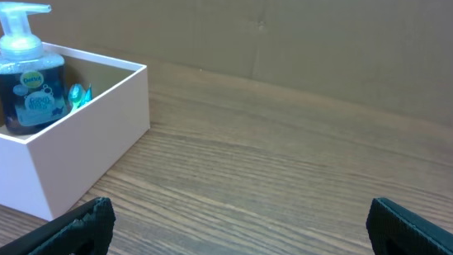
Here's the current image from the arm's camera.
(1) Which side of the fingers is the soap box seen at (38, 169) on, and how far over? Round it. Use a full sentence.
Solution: The TCP must translate sideways to align with the soap box, by 17 cm to the left.
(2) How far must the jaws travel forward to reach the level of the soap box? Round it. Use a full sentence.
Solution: Looking down the gripper's axis, the fingertips are behind the soap box by 12 cm.
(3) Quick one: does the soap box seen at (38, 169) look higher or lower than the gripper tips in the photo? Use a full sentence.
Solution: The soap box seen at (38, 169) is higher in the photo.
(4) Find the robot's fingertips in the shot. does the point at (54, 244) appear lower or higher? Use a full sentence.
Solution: The point at (54, 244) is lower in the shot.
